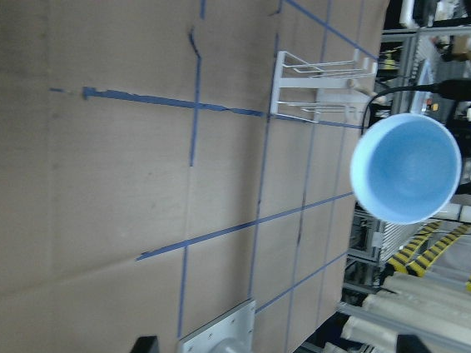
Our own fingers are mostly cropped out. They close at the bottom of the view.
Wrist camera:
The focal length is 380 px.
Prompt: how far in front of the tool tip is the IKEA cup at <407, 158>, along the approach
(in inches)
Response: 7.7in or so.

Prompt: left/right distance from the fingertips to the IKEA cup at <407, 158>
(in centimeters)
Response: I'd say 13.0cm right.

